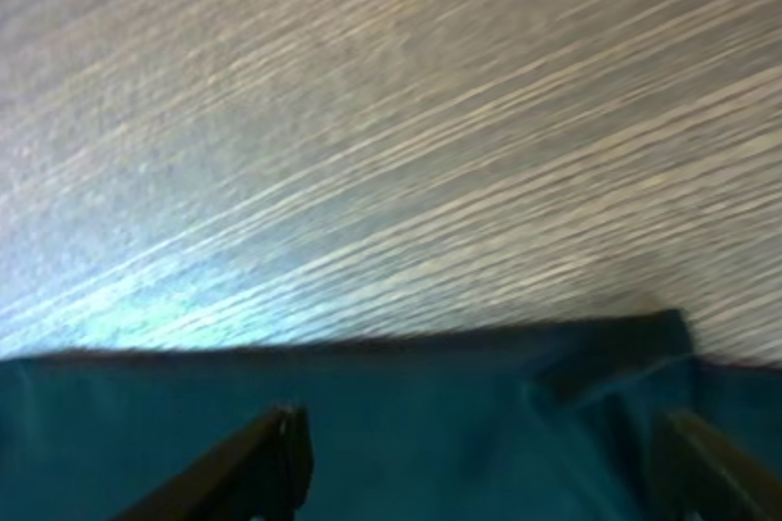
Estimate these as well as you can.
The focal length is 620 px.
<question>whats the distance gripper tips -> the fabric at (x=480, y=427)
Tell me briefly.</question>
<answer>0.069m, roughly.</answer>
